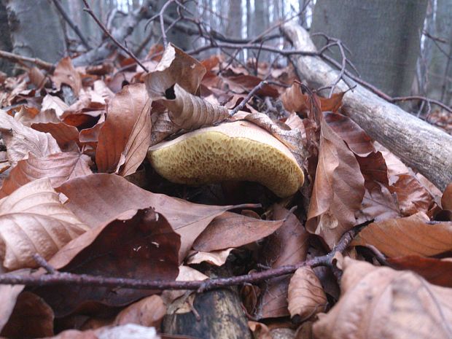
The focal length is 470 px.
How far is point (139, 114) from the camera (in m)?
0.238
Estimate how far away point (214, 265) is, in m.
0.201
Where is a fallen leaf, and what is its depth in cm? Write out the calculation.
Location: (127, 197)
Edges: (57, 188), (238, 207)
Apparent size = sqrt((238 - 57)^2 + (207 - 188)^2) = 182 px
Actual size: about 7.9 cm
Distance from the camera = focal length * actual size / apparent size = 470 * 7.9 / 182 = 20.4 cm
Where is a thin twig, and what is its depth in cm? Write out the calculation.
Location: (248, 98)
Edges: (230, 116), (265, 80)
Apparent size = sqrt((265 - 230)^2 + (116 - 80)^2) = 50 px
Actual size: about 2.8 cm
Distance from the camera = focal length * actual size / apparent size = 470 * 2.8 / 50 = 26.3 cm
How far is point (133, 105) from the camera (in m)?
0.241
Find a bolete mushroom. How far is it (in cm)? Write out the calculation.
Location: (229, 158)
Edges: (149, 151), (297, 164)
Apparent size = sqrt((297 - 149)^2 + (164 - 151)^2) = 149 px
Actual size: about 6.7 cm
Distance from the camera = focal length * actual size / apparent size = 470 * 6.7 / 149 = 21.1 cm
